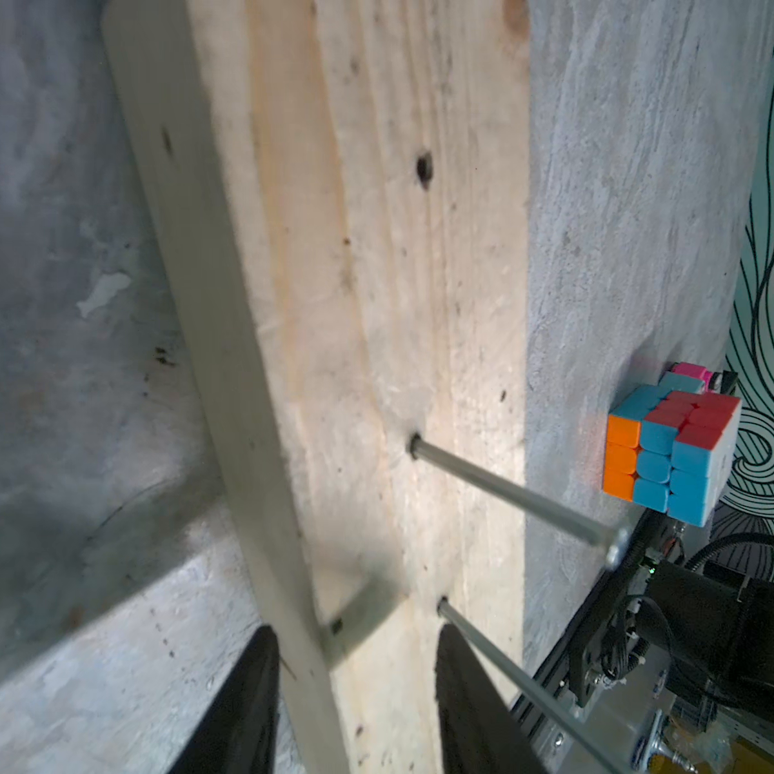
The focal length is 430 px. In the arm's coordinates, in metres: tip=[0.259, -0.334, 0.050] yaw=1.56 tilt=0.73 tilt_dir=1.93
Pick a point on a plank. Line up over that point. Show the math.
Plank: pixel (328, 127)
Spot straight below the gripper: (356, 641)
Error right in the image ≈ -0.008 m
Error up in the image ≈ 0.093 m
Image right, in the arm's axes = (cos(yaw), sin(yaw)) = (cos(1.56), sin(1.56)) = (0.011, 1.000)
Image up, in the arm's axes = (-sin(yaw), cos(yaw)) = (-1.000, 0.011)
Move = error right × image right + error up × image up = -0.008 × (0.011, 1.000) + 0.093 × (-1.000, 0.011) = (-0.093, -0.007) m
New position = tip + move = (0.259, -0.334) + (-0.093, -0.007) = (0.166, -0.341) m
Length of the move = √((-0.093)² + (-0.007)²) = 0.093 m
Lined up before the move (within 0.02 m)? 0.093 ≥ 0.02, so no
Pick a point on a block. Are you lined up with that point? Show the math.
Block: pixel (651, 463)
Spot straight below the gripper: (356, 641)
Error right in the image ≈ 0.238 m
Error up in the image ≈ -0.025 m (measured parallel to the ground, though from here the point appears above the landing spot)
Image right, in the arm's axes = (cos(yaw), sin(yaw)) = (cos(1.56), sin(1.56)) = (0.011, 1.000)
Image up, in the arm's axes = (-sin(yaw), cos(yaw)) = (-1.000, 0.011)
Move = error right × image right + error up × image up = 0.238 × (0.011, 1.000) + (-0.025) × (-1.000, 0.011) = (0.028, 0.238) m
New position = tip + move = (0.259, -0.334) + (0.028, 0.238) = (0.287, -0.096) m
Length of the move = √(0.028² + 0.238²) = 0.240 m
Lined up (within 0.02 m)? 0.240 ≥ 0.02, so no
